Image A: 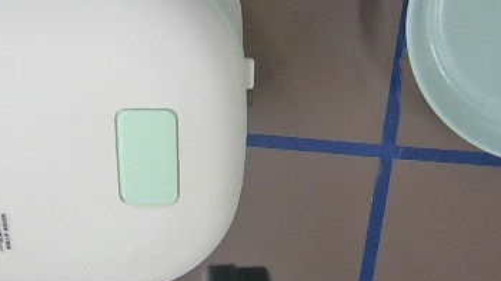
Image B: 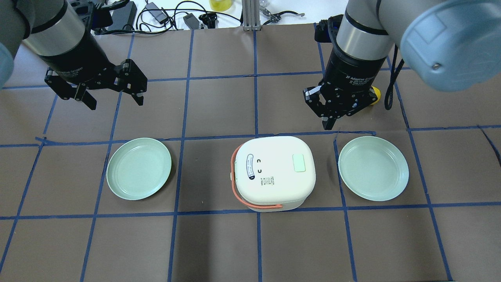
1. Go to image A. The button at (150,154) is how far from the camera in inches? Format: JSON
{"value_in": 10.8}
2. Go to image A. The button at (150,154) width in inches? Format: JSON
{"value_in": 1.0}
